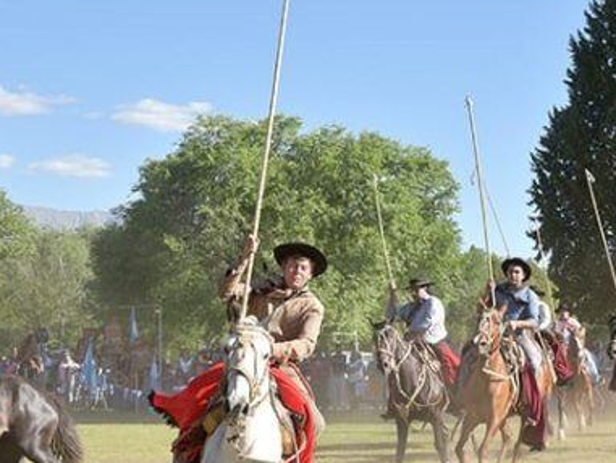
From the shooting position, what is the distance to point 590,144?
41.4 m

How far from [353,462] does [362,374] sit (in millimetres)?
22172

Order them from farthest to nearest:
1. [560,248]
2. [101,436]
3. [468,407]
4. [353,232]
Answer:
[353,232] → [560,248] → [101,436] → [468,407]

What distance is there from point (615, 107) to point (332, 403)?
1484 centimetres

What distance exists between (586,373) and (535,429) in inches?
471

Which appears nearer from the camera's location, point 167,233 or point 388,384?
point 388,384

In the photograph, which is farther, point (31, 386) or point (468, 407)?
point (468, 407)

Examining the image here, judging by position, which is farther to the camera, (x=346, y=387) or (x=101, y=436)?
(x=346, y=387)

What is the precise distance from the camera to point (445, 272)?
6831 cm

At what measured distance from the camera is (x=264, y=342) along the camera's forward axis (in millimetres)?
8155

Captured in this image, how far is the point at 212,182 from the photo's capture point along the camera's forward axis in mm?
65671

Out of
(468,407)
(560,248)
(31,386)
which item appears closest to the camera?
(31,386)

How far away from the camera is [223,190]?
64411 mm

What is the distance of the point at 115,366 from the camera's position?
51394mm

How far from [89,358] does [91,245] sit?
3178 centimetres

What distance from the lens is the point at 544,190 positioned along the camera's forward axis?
140ft

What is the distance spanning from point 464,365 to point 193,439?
27.0ft

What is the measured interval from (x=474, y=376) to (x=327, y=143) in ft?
166

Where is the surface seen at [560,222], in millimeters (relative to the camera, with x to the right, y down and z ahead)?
(9200, -333, 42044)

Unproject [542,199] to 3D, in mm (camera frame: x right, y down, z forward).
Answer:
(8667, -1172, 42687)

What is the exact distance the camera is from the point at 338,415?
1503 inches

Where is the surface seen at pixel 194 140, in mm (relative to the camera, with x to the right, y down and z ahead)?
(-6571, -5302, 68713)

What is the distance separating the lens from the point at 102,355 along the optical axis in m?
55.9
